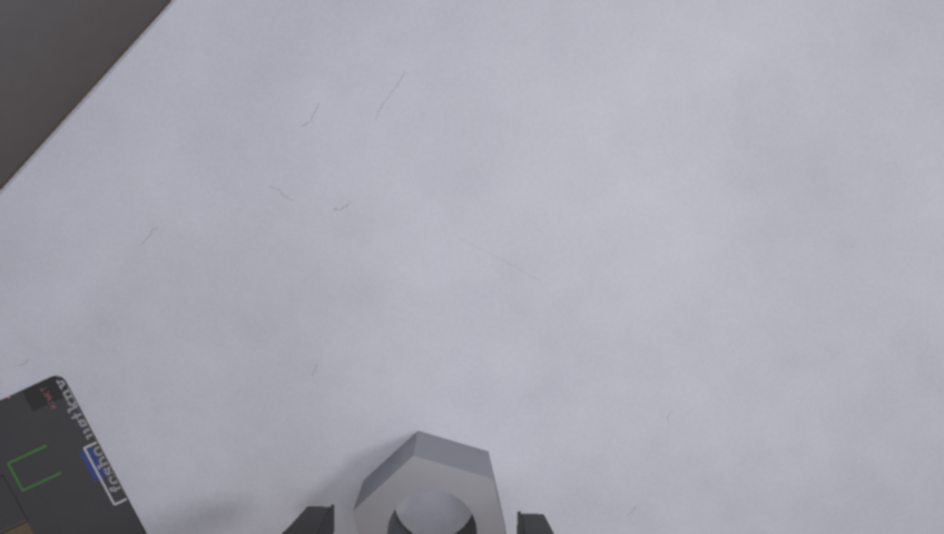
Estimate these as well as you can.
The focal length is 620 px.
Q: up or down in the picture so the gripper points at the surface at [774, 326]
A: up
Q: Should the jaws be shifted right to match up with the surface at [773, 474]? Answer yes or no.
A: Yes
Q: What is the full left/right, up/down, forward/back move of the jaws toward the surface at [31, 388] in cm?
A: 11.7 to the left; 2.4 up; 3.0 forward
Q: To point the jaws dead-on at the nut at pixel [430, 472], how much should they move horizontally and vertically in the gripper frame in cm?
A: 0.0 to the right; 0.6 up
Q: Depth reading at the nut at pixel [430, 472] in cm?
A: 16.5
